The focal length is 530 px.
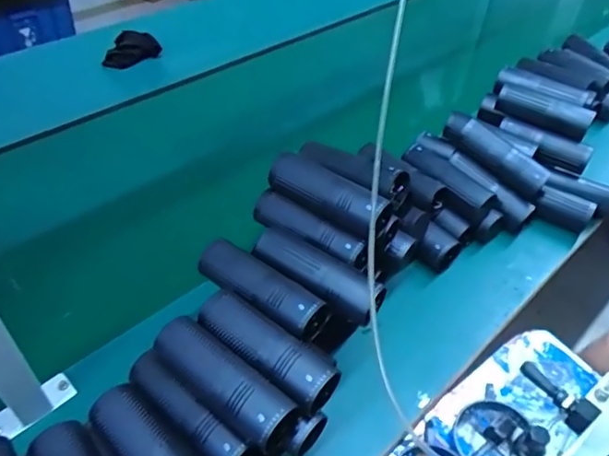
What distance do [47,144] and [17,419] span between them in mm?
589

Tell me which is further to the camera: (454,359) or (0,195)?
(0,195)

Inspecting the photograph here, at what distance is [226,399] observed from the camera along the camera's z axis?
0.506 metres

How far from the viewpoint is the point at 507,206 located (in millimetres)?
880

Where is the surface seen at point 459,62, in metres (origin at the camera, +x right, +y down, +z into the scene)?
(0.631, -0.678, 2.161)

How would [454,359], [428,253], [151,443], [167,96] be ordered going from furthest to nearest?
[167,96] > [428,253] > [454,359] > [151,443]

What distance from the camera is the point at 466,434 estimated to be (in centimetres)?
66.5

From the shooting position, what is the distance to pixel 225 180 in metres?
0.998

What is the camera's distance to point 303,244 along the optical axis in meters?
0.637

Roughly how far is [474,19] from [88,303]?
1.823 meters

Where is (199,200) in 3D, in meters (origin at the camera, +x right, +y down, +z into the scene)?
(-0.192, -0.051, 0.975)

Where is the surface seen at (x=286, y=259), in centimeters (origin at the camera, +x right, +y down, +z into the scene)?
(-2.1, 3.7, 63.0)

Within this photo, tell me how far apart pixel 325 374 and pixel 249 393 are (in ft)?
0.250

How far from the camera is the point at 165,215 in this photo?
945mm

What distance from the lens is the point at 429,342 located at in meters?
0.741

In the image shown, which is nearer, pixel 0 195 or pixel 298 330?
pixel 298 330

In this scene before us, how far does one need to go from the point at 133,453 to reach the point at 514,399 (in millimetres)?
485

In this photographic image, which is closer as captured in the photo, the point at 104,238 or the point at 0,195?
the point at 104,238

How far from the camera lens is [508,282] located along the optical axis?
2.740ft

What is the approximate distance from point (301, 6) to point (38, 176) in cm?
97.1

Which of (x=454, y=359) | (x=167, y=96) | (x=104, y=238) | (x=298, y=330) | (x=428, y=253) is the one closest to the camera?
(x=298, y=330)

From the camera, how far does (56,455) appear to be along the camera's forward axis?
51.0cm

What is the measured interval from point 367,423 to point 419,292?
0.230 m
